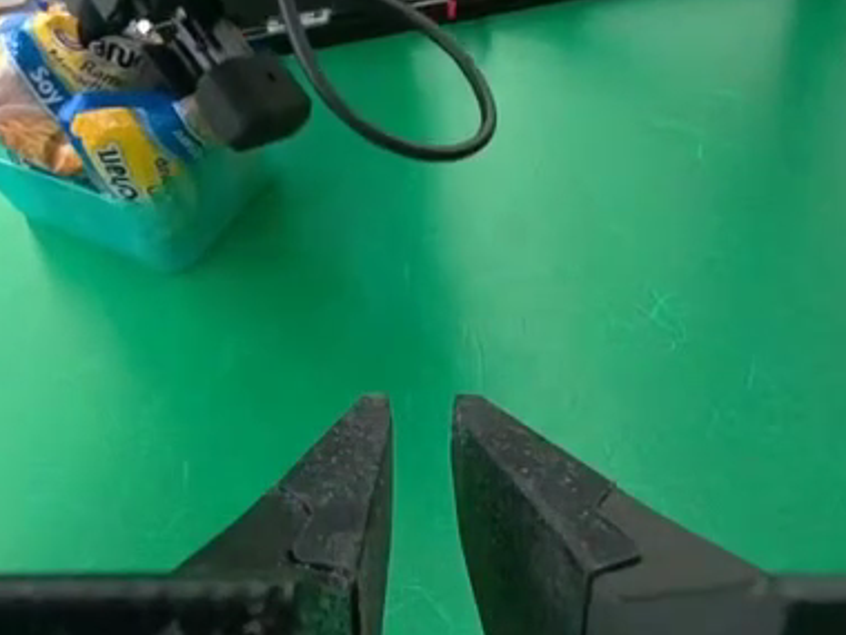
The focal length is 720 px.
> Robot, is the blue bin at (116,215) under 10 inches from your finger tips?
No
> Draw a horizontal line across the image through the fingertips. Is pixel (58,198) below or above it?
Above
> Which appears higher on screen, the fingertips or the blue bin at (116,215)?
The blue bin at (116,215)
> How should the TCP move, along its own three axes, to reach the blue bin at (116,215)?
5.8 inches left, 1.6 inches down, 12.0 inches forward
